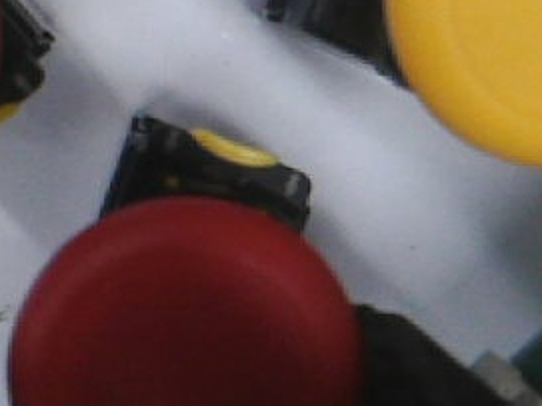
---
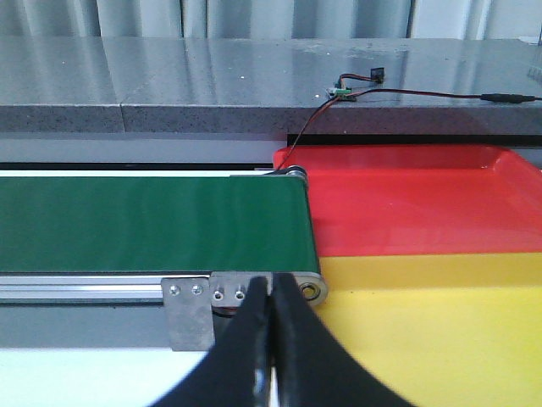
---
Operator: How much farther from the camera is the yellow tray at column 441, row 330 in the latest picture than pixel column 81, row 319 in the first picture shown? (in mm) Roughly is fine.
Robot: 226 millimetres
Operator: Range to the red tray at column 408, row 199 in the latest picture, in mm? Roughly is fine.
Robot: Approximately 512 millimetres
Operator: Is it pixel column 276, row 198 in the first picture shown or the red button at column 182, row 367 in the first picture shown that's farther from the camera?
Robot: Pixel column 276, row 198 in the first picture shown
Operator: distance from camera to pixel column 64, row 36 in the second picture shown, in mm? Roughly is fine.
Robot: Approximately 1111 millimetres
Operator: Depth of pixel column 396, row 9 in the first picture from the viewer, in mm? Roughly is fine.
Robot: Approximately 104 millimetres
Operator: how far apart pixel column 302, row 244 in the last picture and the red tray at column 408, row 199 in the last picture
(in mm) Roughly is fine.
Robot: Approximately 245 millimetres
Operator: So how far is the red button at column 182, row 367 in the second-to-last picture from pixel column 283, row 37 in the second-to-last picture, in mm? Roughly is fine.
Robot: Approximately 86 millimetres
